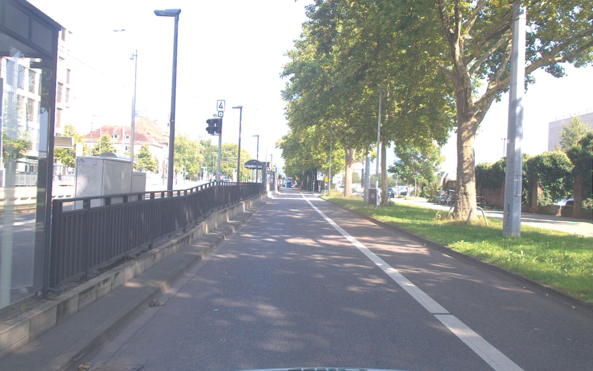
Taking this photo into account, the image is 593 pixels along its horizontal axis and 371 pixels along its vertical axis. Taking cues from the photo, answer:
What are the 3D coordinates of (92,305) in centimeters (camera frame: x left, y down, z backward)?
(230, 129, -550)

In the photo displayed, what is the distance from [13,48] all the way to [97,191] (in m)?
2.04

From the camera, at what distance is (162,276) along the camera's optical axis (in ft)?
24.3

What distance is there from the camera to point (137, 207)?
763cm

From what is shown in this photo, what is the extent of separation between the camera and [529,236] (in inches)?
581

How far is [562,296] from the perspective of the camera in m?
6.95

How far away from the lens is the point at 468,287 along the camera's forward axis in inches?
299

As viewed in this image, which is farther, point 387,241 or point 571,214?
point 571,214

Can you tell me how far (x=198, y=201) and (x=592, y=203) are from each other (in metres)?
22.9

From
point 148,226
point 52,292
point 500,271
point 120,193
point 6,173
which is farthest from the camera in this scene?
point 500,271

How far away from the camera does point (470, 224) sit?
18.3m

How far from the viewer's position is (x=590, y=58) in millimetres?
25022

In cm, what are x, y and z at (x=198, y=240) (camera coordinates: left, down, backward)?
(251, 134, -1211)

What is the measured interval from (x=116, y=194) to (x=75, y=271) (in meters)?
1.44

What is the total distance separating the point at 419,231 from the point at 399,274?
22.2 feet

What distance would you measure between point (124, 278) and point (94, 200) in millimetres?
1087

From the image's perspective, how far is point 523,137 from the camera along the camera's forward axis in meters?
15.4

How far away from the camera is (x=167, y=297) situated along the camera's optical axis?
22.1 feet

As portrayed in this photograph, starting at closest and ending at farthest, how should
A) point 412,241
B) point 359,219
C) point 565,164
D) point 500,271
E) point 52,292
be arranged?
1. point 52,292
2. point 500,271
3. point 412,241
4. point 359,219
5. point 565,164

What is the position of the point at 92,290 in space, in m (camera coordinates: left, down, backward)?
(2.33, 1.15, -5.57)

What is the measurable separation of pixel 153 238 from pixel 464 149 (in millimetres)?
14512

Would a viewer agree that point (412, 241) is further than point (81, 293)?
Yes
